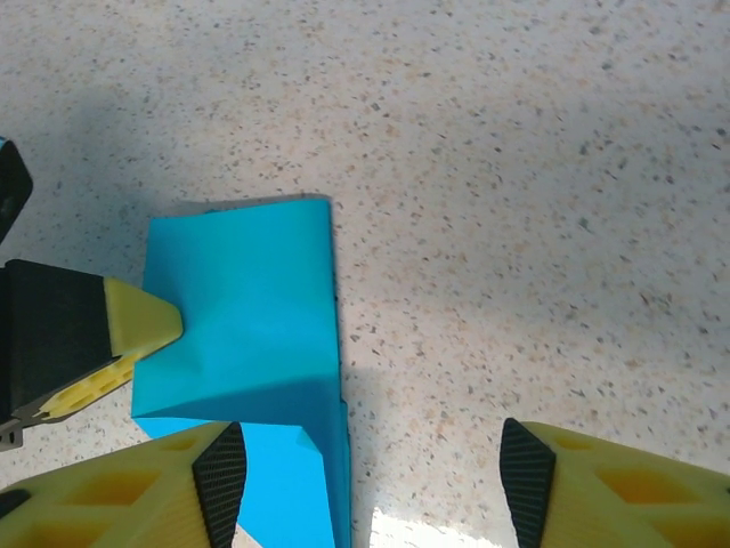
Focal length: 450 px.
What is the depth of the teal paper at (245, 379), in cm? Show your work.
Real size ≈ 9.4 cm
Edges: (134, 389), (339, 372)
Size in the image = √((339 - 134)² + (389 - 372)²) = 206 px
Distance = focal length × real size / size in the image = 450 × 9.4 / 206 = 20.5 cm
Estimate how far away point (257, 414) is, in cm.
19.8
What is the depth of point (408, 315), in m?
0.203
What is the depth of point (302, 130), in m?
0.234
